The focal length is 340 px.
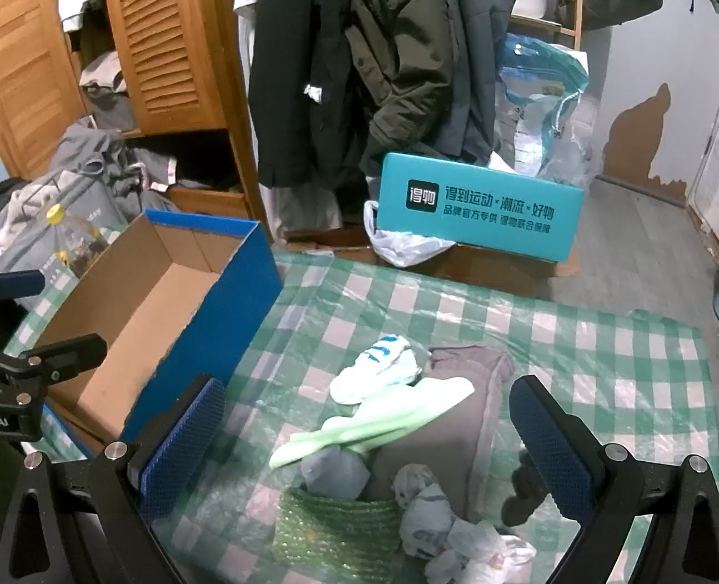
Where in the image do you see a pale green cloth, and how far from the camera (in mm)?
(377, 426), 278 mm

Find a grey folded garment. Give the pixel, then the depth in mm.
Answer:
(438,434), 284 mm

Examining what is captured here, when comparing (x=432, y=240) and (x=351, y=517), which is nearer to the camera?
(x=351, y=517)

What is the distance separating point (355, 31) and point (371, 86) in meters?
0.12

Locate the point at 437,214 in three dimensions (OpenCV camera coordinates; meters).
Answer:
(0.129, -0.129, 0.554)

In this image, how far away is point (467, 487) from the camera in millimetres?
260

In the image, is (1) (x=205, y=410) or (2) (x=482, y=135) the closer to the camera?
(1) (x=205, y=410)

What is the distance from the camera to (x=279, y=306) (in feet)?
1.42

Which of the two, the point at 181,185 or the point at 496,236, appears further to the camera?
the point at 181,185

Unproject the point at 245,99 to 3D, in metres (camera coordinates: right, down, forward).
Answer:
(-0.299, -0.497, 0.756)

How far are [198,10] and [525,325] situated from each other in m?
0.88

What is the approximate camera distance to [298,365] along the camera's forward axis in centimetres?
36.7

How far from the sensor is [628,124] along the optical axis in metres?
1.05

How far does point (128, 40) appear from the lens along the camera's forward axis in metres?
0.59

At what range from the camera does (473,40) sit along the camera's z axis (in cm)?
39.0

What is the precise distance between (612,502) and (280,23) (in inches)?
27.91

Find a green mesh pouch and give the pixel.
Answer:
[335,532]

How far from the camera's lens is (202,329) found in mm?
303

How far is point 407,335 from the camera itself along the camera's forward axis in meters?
0.40

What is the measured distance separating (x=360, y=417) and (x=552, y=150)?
516mm
